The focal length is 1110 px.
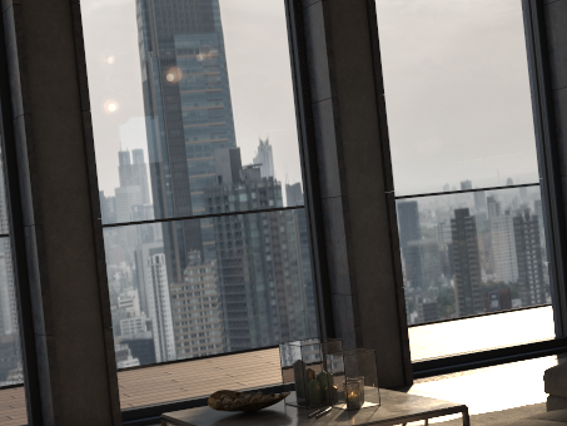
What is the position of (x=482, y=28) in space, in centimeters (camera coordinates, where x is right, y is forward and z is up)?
(135, 768, 126)

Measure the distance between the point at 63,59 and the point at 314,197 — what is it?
6.07ft

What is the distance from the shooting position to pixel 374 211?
22.6ft

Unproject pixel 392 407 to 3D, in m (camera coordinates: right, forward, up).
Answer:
(0.43, 4.40, -0.77)

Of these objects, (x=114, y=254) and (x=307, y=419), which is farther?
(x=114, y=254)

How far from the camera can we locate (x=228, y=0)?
681 cm

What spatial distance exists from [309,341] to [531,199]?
3.48 metres

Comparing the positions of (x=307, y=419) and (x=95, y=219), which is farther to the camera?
(x=95, y=219)

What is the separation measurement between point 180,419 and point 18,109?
7.40 feet

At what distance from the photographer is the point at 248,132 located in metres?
6.83

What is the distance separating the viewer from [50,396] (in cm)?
590

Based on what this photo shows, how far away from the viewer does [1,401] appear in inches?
238

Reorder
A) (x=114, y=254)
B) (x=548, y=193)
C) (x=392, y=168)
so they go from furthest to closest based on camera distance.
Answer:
(x=548, y=193) → (x=392, y=168) → (x=114, y=254)

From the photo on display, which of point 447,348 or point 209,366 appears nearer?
point 209,366

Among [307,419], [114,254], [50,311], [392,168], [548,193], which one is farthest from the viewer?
[548,193]

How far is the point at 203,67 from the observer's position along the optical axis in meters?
6.71

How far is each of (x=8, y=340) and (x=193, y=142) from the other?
1615mm

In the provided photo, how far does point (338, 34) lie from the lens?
684 cm

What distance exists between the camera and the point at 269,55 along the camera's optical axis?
692cm

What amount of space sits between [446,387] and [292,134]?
181 cm

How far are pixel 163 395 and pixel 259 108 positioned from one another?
185 cm

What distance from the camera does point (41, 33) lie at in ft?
19.6

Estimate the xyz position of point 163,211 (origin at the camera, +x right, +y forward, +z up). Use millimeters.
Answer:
(-717, 6547, 11)
